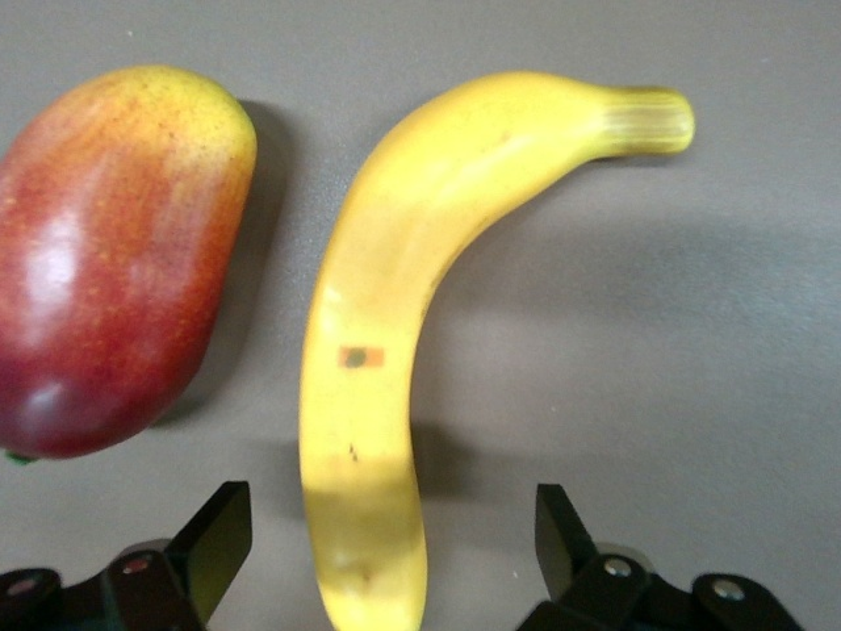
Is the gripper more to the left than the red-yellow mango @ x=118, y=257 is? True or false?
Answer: False.
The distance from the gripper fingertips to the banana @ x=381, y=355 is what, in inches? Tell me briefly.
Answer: 2.4 inches in a straight line.
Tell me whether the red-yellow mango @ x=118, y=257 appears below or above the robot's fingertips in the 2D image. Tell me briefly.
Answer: In the 2D image, the red-yellow mango @ x=118, y=257 is above the robot's fingertips.
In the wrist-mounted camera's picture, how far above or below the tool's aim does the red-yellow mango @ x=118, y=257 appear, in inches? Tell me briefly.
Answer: Jog 3.2 inches up.
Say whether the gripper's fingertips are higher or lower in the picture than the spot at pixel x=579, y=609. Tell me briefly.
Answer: The gripper's fingertips are higher in the picture.
